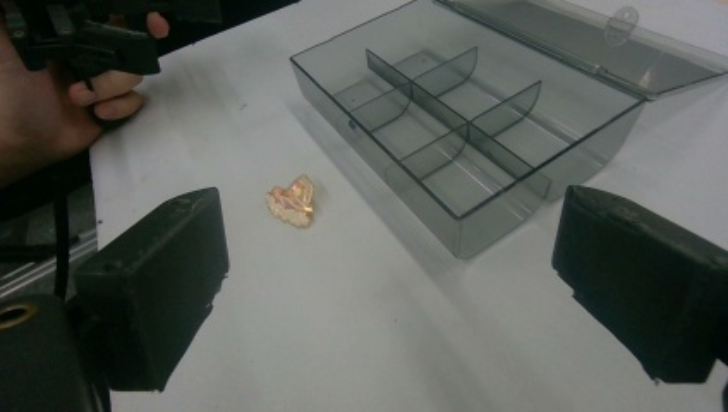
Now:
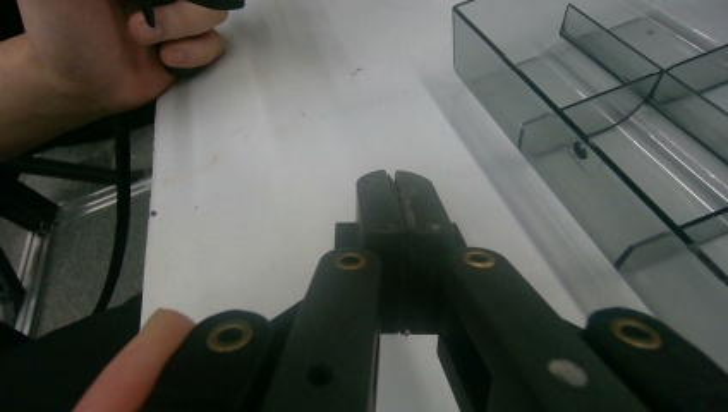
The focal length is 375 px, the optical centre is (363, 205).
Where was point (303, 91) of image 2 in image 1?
[206, 124]
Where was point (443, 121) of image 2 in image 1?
[301, 129]
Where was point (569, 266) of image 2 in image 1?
[370, 196]
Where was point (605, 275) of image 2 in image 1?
[389, 196]
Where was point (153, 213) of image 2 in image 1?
[100, 222]
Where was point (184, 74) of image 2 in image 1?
[112, 125]
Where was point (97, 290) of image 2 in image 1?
hidden
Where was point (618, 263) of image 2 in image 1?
[386, 184]
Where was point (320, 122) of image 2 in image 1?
[220, 142]
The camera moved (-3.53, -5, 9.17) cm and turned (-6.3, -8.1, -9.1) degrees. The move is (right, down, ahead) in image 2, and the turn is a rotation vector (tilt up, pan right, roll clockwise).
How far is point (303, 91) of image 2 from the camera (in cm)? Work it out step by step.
In image 1: (206, 124)
Lens distortion: small
With the camera's turn undone = (206, 124) rotated by (6.3, 8.1, 9.1) degrees = (279, 65)
Disparity in y = 65 − 91 = -26 px
Pixels from centre = 65 − 205 = -140 px
Depth = (focal length × move down − pixels from centre × move ahead) ÷ disparity = (375 × (-5) − (-140) × 9.17) ÷ (-26) = (-1875 − (-1283.8)) ÷ (-26) = -591.2 ÷ (-26) = 22.7 cm
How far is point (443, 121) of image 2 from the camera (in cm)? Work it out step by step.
In image 1: (301, 129)
Lens distortion: small
With the camera's turn undone = (301, 129) rotated by (6.3, 8.1, 9.1) degrees = (370, 81)
Disparity in x = 370 − 443 = -73 px
Pixels from centre = 370 − 363 = 7 px
Depth = (focal length × move right − pixels from centre × move ahead) ÷ disparity = (375 × (-3.53) − 7 × 9.17) ÷ (-73) = (-1323.75 − 64.19) ÷ (-73) = -1387.94 ÷ (-73) = 19.0 cm
